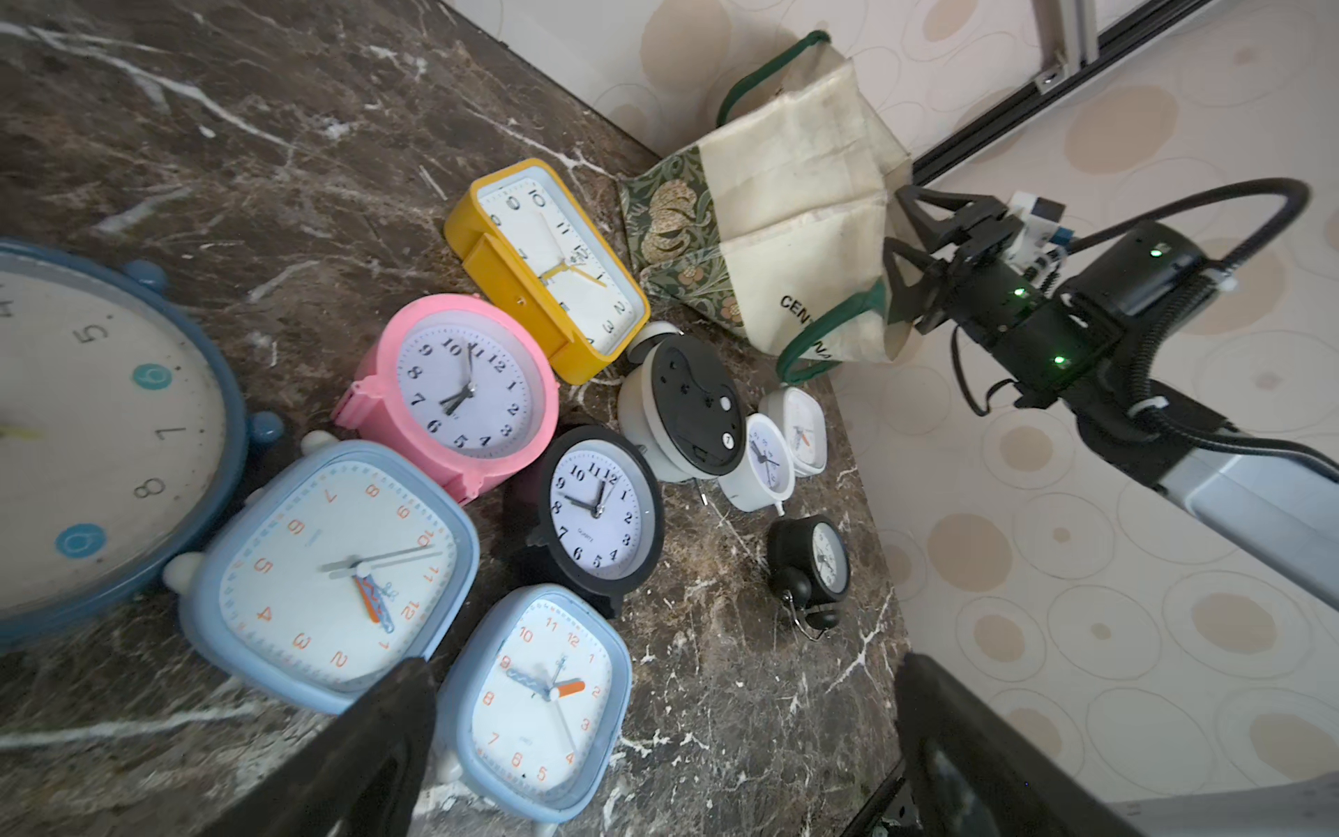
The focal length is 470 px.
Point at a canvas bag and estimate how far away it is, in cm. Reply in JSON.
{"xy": [760, 219], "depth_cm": 44.6}
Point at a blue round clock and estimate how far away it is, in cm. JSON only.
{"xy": [127, 425], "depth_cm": 16.8}
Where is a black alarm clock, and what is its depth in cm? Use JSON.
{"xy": [583, 510], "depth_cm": 30.4}
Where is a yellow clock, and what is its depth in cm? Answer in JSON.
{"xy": [523, 236], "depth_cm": 34.2}
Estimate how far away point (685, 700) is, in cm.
34.6
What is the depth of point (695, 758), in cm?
33.5
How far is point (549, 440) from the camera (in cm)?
28.8
